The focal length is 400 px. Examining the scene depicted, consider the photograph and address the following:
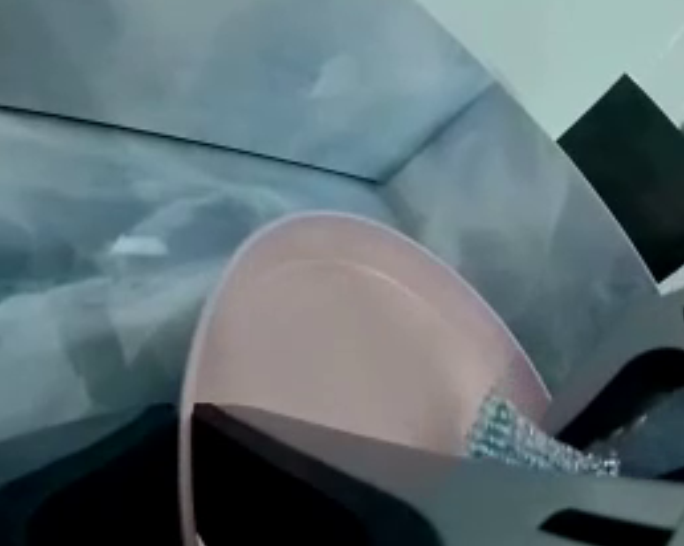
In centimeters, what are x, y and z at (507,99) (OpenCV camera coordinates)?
(13.5, -12.8, 31.0)

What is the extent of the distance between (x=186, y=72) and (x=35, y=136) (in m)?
0.077

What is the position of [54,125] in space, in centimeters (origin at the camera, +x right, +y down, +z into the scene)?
(-12.6, -6.7, 14.0)

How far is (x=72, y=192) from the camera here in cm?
13.2

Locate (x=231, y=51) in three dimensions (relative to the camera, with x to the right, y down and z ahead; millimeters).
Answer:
(-45, -103, 165)

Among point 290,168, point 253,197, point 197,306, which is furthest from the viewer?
point 290,168

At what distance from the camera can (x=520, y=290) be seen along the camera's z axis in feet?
1.038

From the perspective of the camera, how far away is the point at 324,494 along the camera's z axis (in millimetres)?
72

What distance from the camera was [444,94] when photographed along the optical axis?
0.962 feet

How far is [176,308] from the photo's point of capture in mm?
144

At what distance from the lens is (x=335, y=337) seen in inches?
7.03

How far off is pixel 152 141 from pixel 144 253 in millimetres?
76

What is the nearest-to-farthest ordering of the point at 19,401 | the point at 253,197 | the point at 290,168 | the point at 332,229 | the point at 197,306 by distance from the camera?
the point at 19,401
the point at 197,306
the point at 332,229
the point at 253,197
the point at 290,168

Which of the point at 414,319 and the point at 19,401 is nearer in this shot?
the point at 19,401

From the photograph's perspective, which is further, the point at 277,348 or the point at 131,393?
the point at 277,348

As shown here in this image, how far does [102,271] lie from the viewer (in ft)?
0.413

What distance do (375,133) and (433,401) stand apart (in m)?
0.182

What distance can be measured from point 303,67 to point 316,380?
0.507 feet

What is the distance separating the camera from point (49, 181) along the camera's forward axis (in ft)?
0.410

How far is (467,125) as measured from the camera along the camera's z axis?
330 mm

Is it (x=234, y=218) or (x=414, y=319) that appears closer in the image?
(x=234, y=218)

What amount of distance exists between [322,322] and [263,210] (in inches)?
3.24

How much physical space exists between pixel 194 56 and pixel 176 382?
14.0 centimetres
